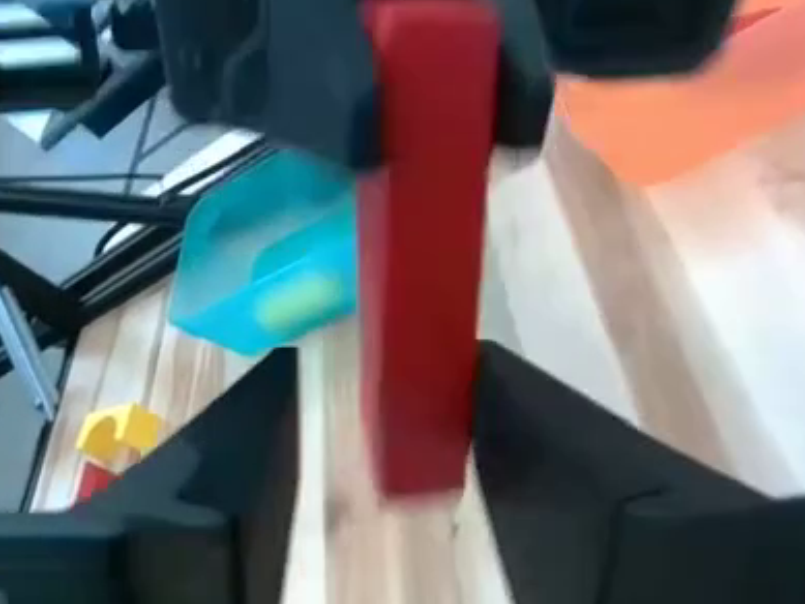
distance left right from fingers to the red bar at [433, 32], in m? -> 0.004 meters right.
In the image from the wrist camera, what shift lines the gripper up on the yellow cube at [121, 429], in m? -> 0.155 meters left, 0.237 meters down.
Check the wrist cam and decide if the hand goes up or down to aim at the red bar at [433, 32]. -> Up.
In the approach direction, what's the distance between the fingertips and the yellow cube at [121, 429], in m? -> 0.328 meters.
